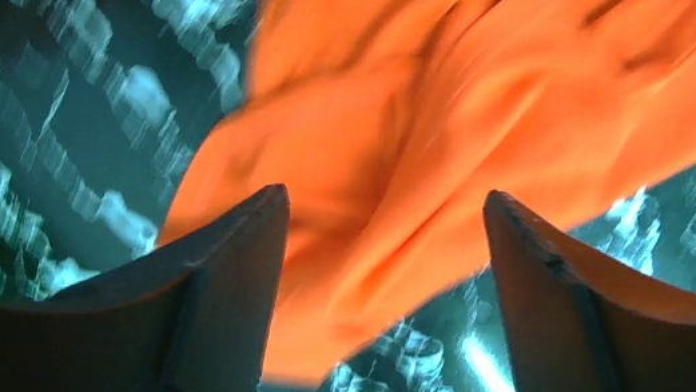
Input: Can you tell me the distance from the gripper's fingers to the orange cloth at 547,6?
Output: Something like 0.148m.
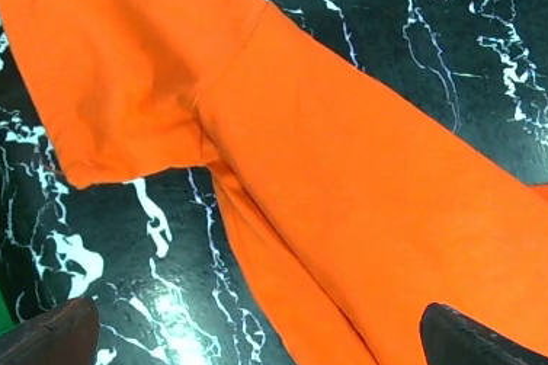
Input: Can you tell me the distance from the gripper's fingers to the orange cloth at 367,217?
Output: Something like 0.191m.
